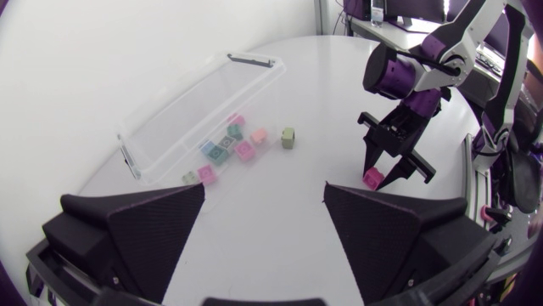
> What's the depth of point (288, 239) in this frame?
[1] 0.276 metres [2] 0.153 metres
[1] 0.276 metres
> Say how far point (255, 204) is from point (370, 278).
[1] 0.079 metres [2] 0.121 metres [3] 0.187 metres [4] 0.288 metres
[4] 0.288 metres
> Point (255, 204) nearer to the lens than point (370, 278)?
[1] No [2] Yes
[1] No
> Tell me which of point (134, 174) and point (142, 158) is more distant from the lens.
[1] point (142, 158) [2] point (134, 174)
[1] point (142, 158)
> How far off is point (212, 28) from whoever took this picture?
[1] 0.642 metres [2] 0.412 metres
[1] 0.642 metres
